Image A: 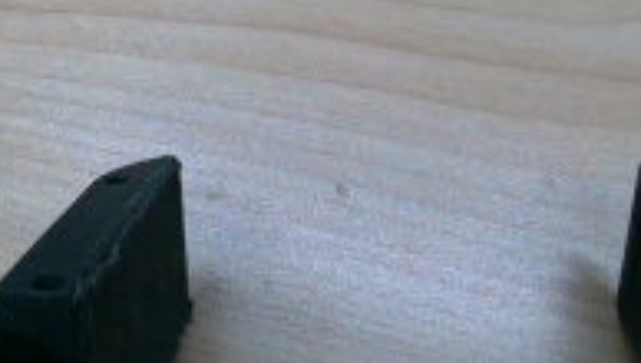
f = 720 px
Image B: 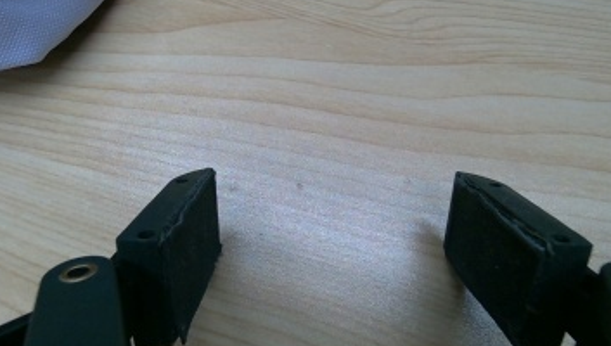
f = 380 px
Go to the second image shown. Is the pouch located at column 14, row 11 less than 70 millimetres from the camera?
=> No
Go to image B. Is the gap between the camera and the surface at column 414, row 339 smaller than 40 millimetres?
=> No
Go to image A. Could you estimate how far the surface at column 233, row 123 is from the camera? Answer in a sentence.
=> The surface at column 233, row 123 has a depth from the camera of 121 millimetres.
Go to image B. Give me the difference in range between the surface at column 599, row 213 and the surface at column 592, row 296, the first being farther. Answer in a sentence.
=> The distance from the camera to the surface at column 599, row 213 exceeds that to the surface at column 592, row 296 by 50 millimetres.
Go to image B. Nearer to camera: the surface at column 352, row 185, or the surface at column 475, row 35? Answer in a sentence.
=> Comparing how far the surface at column 352, row 185 and the surface at column 475, row 35 are from the camera, the nearer is the surface at column 352, row 185.
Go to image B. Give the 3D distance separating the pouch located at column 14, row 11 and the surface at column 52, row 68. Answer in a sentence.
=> The pouch located at column 14, row 11 and the surface at column 52, row 68 are 22 millimetres apart.
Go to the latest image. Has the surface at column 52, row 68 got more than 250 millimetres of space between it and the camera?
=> No
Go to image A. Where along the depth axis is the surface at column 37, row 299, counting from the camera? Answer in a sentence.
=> The distance from the camera to the surface at column 37, row 299 is 63 millimetres.
